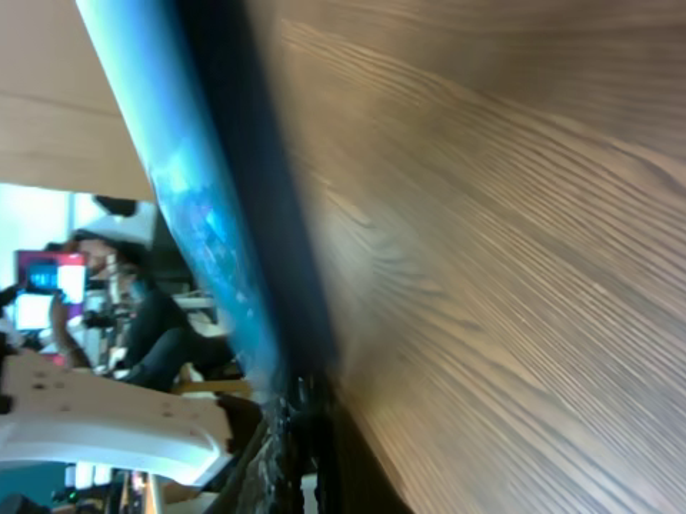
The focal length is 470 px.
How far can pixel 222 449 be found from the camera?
44.9 cm

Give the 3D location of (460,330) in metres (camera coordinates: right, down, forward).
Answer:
(0.097, 0.061, 0.387)

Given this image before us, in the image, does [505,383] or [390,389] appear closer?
[505,383]

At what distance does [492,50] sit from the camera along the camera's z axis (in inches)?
14.57

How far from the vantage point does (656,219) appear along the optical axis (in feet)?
0.880

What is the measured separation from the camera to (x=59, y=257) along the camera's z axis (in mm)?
2261

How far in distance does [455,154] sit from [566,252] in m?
0.133

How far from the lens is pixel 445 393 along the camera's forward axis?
1.314 ft

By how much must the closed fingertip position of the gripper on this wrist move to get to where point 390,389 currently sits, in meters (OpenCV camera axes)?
(0.051, 0.097, 0.368)

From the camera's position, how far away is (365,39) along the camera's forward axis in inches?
20.55

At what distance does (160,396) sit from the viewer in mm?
444

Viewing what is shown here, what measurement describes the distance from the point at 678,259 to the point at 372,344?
292mm

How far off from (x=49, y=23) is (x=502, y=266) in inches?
27.83

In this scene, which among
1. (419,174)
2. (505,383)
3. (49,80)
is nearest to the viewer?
(505,383)

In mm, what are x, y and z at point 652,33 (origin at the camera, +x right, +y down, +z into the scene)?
(179, -129, 273)

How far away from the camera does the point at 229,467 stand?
44.9 cm

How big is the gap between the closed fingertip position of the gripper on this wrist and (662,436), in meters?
0.254

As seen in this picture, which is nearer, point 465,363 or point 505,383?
point 505,383

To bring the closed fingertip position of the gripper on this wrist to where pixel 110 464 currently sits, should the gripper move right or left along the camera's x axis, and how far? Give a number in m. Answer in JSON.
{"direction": "left", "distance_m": 0.206}

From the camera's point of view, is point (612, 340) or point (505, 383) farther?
point (505, 383)

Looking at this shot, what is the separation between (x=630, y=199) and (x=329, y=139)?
0.375 metres

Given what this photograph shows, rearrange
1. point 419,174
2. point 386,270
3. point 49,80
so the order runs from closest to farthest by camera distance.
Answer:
point 419,174
point 386,270
point 49,80

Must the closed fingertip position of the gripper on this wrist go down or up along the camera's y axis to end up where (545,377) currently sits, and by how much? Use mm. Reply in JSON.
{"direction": "down", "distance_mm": 48}

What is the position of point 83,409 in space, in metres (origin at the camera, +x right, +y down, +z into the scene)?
(-0.227, 0.133, 0.395)

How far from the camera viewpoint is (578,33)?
1.017 feet

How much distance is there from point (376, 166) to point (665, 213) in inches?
11.09

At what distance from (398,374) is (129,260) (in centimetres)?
306.3
